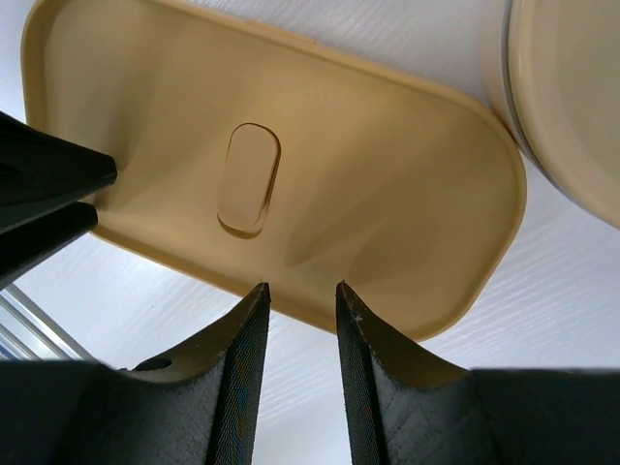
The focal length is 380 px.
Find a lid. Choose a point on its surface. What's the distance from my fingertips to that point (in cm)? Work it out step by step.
Where the fingertips would meet: pixel (300, 287), depth ≈ 14.9 cm
Lid: pixel (302, 167), depth ≈ 13.5 cm
Ahead = object depth − fingertip depth = 13.5 − 14.9 = -1.4 cm
Right of the fingertips ≈ 0.1 cm
Down from the fingertips ≈ -4.5 cm
Distance = √(ahead² + right² + down²) = √((-1.4)² + 0.1² + (-4.5)²) = 4.7 cm
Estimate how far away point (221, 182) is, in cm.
14.6
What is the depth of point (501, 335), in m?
0.194
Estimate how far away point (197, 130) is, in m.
0.140
